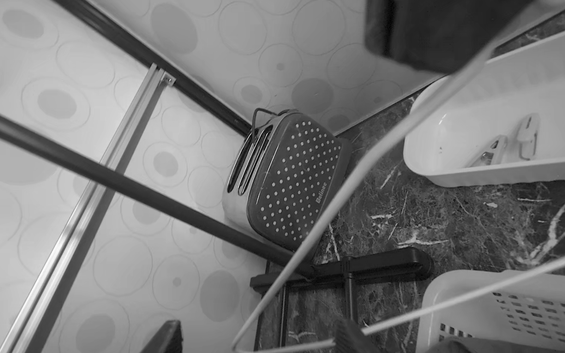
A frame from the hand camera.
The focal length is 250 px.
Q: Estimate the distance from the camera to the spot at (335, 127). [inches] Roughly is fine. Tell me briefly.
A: Estimated at 29 inches.
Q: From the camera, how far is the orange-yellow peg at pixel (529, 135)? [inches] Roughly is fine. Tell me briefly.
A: Estimated at 13 inches.
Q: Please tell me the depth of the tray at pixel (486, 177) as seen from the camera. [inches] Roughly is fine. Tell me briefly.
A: Roughly 14 inches from the viewpoint.
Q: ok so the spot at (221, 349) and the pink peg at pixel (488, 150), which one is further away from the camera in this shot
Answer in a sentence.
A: The spot at (221, 349), it's more distant.
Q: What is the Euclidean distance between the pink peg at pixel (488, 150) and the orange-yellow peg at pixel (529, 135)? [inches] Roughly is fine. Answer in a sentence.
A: That's roughly 2 inches.
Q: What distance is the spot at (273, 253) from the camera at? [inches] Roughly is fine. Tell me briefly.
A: 17 inches.
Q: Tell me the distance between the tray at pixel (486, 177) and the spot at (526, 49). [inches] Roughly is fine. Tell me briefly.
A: roughly 6 inches
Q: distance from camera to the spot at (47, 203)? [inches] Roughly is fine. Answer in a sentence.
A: That's 16 inches.
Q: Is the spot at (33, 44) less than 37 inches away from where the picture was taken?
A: yep
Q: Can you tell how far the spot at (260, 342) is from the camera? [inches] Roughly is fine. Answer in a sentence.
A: I'd say 22 inches.
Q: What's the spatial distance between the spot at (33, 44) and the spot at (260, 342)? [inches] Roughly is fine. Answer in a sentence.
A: I'd say 29 inches.
